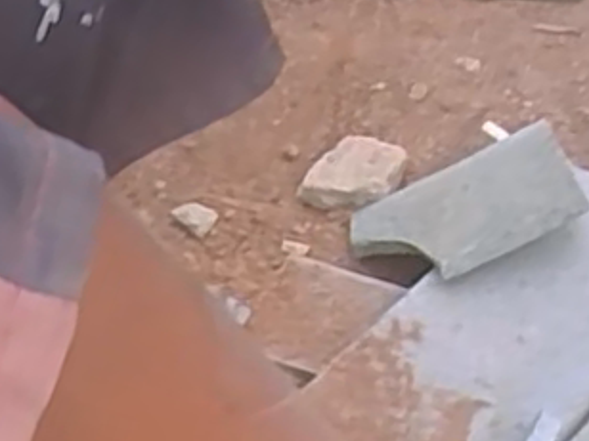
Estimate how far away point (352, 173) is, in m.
0.76
